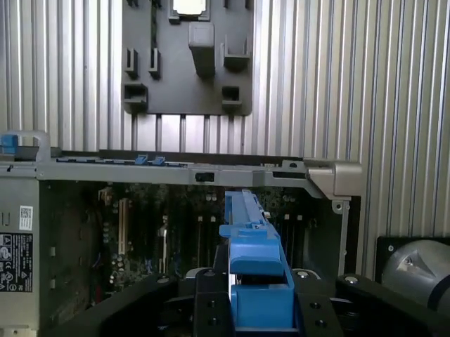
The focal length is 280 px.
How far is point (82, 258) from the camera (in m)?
0.395
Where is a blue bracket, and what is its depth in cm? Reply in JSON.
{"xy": [260, 305], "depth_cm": 10.0}
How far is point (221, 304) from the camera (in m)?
0.092
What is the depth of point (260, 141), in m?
0.465
